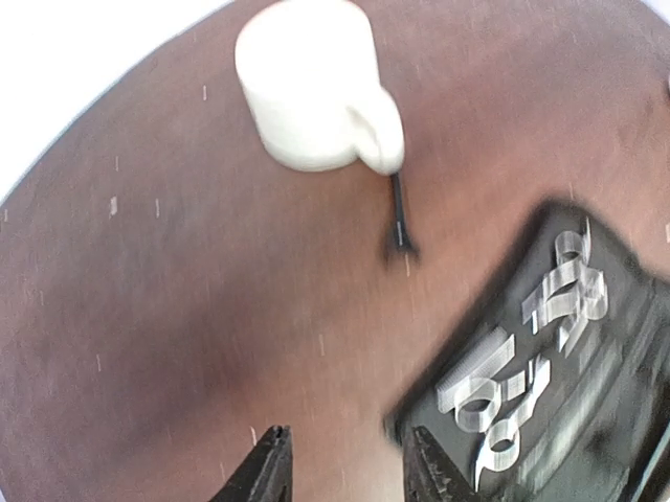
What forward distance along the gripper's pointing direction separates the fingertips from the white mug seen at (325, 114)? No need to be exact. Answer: 16 centimetres.
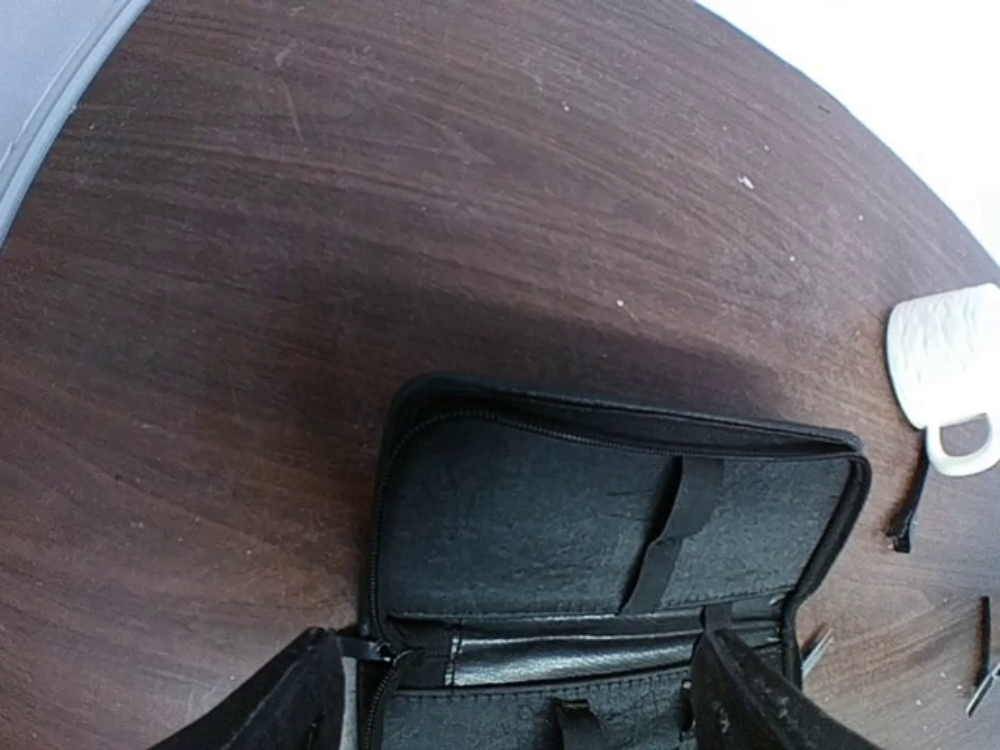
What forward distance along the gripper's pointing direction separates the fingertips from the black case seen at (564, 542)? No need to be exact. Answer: 8 centimetres.
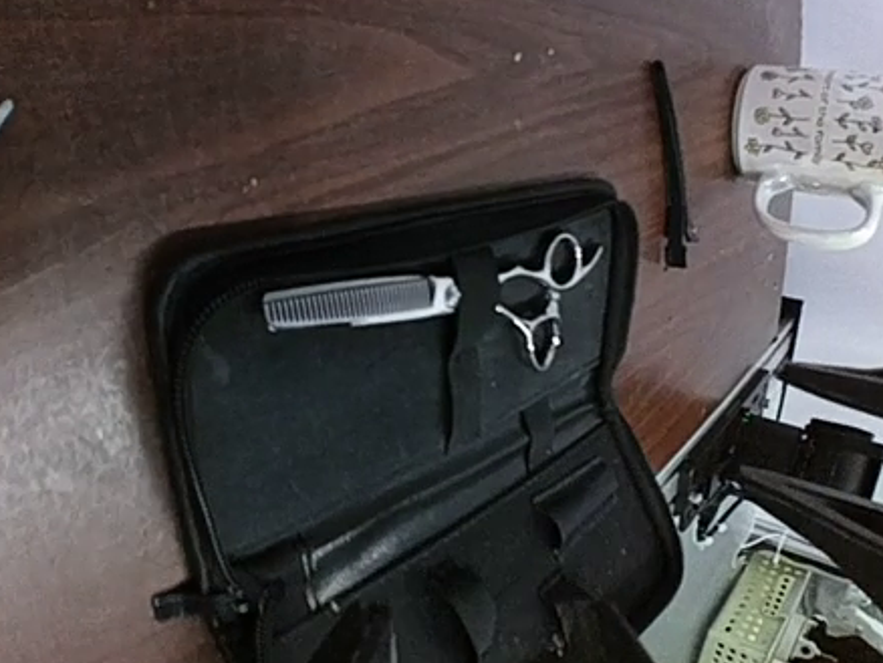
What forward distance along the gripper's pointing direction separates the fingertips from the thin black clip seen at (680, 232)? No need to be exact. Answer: 29 centimetres.
